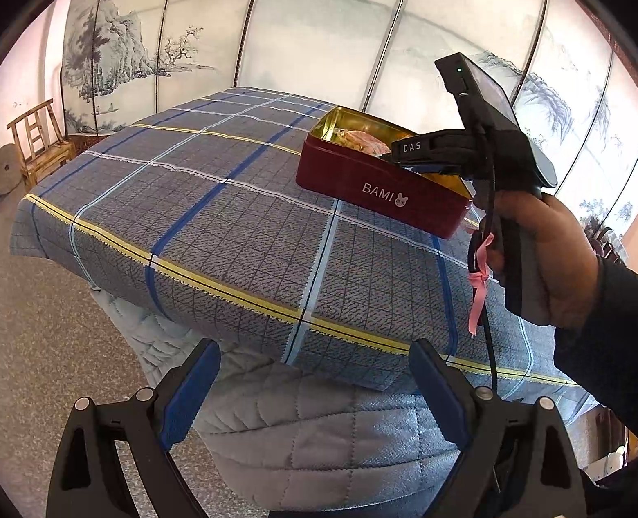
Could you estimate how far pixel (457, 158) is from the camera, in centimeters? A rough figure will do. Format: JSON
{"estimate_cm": 15}

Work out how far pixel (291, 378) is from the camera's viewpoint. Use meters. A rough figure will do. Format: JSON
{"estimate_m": 0.21}

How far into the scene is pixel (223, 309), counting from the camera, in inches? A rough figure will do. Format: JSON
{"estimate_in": 6}

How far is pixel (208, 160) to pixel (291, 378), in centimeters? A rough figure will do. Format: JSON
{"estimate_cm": 24}

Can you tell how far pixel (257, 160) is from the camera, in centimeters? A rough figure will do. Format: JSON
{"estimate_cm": 26}

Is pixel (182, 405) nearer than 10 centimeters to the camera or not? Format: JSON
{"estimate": true}

